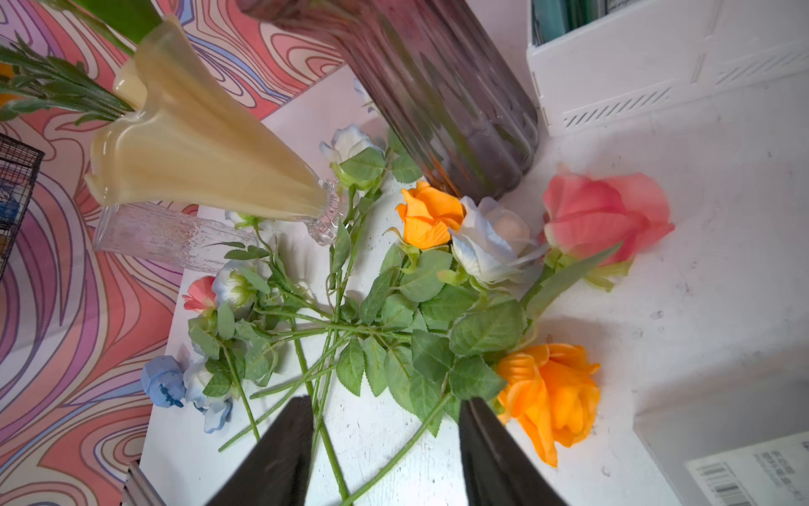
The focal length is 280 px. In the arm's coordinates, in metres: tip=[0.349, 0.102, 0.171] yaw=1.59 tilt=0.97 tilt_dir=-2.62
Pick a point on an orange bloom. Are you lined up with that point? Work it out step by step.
Orange bloom: pixel (552, 394)
Where the gripper would land if lowered straight down: (492, 390)
Error right in the picture ≈ 0.033 m
Error up in the picture ≈ 0.000 m
Picture right, in the arm's axes = (cos(yaw), sin(yaw)) = (cos(1.59), sin(1.59)) = (-0.019, 1.000)
Picture up, in the arm's axes = (-sin(yaw), cos(yaw)) = (-1.000, -0.019)
Move = error right × picture right + error up × picture up = 0.033 × (-0.019, 1.000) + 0.000 × (-1.000, -0.019) = (-0.001, 0.033) m
Target = tip + move = (0.349, 0.102) + (-0.001, 0.033) = (0.348, 0.135) m
Length of the move = √((-0.001)² + 0.033²) = 0.033 m
Lined up (within 0.02 m)? 0.033 ≥ 0.02, so no
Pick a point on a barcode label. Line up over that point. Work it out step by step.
Barcode label: pixel (717, 475)
Where the gripper would land if lowered straight down: (492, 390)
Error right in the picture ≈ 0.096 m
Error up in the picture ≈ -0.031 m
Picture right, in the arm's axes = (cos(yaw), sin(yaw)) = (cos(1.59), sin(1.59)) = (-0.019, 1.000)
Picture up, in the arm's axes = (-sin(yaw), cos(yaw)) = (-1.000, -0.019)
Move = error right × picture right + error up × picture up = 0.096 × (-0.019, 1.000) + (-0.031) × (-1.000, -0.019) = (0.029, 0.097) m
Target = tip + move = (0.349, 0.102) + (0.029, 0.097) = (0.378, 0.199) m
Length of the move = √(0.029² + 0.097²) = 0.101 m
Lined up already (within 0.02 m)? 0.101 ≥ 0.02, so no
